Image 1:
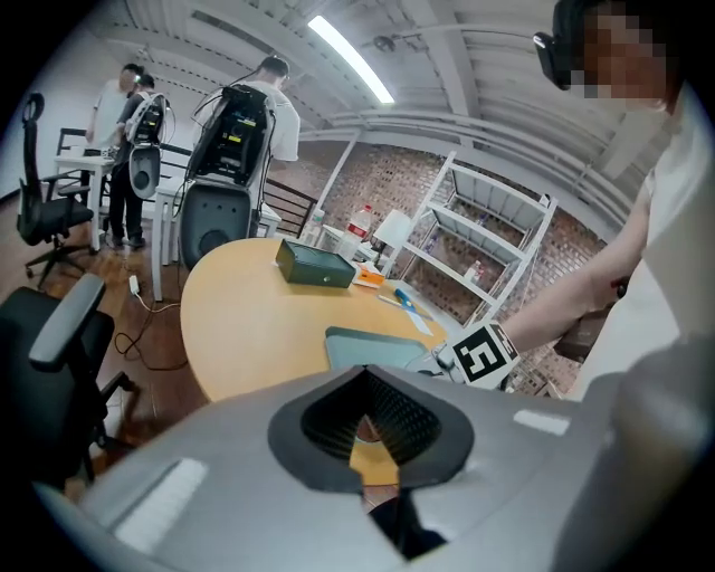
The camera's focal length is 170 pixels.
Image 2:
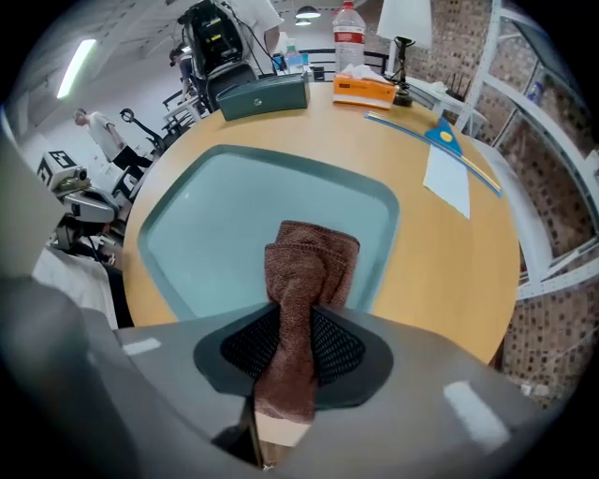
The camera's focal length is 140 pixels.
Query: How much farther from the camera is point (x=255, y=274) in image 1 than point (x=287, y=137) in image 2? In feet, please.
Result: 0.6
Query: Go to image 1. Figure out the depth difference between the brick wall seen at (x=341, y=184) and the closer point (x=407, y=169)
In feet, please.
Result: 2.3
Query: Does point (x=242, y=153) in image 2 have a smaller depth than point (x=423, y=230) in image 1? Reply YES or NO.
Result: YES
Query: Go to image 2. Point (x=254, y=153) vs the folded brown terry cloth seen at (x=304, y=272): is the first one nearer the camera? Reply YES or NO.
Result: NO
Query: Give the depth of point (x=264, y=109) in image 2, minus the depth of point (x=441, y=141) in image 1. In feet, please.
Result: -4.8
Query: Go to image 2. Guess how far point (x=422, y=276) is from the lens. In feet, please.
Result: 0.4
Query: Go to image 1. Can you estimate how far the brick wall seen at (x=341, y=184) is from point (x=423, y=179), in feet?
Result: 5.0
